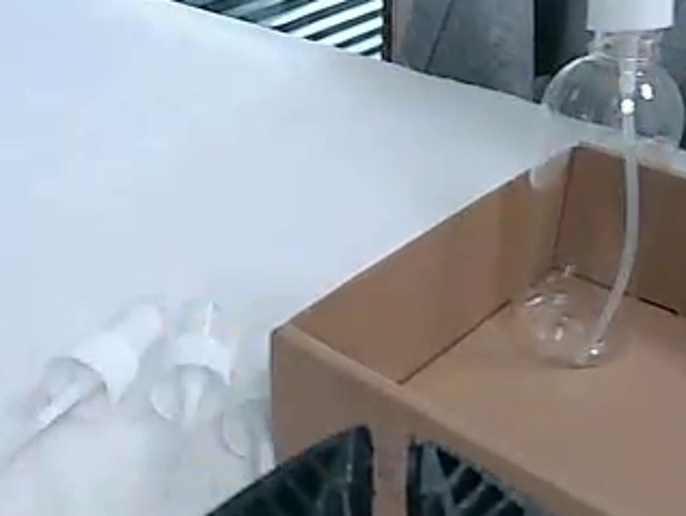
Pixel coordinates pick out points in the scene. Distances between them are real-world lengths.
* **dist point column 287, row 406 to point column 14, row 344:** 13.1 centimeters
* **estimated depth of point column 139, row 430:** 34.5 centimeters
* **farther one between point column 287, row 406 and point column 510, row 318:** point column 510, row 318
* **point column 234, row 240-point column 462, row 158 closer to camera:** point column 234, row 240
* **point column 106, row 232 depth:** 45.7 centimeters
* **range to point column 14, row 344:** 38.4 centimeters
